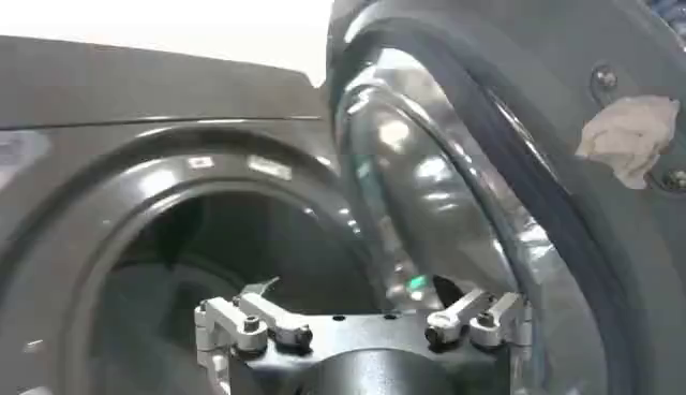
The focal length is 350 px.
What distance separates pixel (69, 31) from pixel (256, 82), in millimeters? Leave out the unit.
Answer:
290
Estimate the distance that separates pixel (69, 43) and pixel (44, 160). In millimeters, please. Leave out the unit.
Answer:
183
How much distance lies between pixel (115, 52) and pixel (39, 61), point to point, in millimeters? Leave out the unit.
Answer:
96
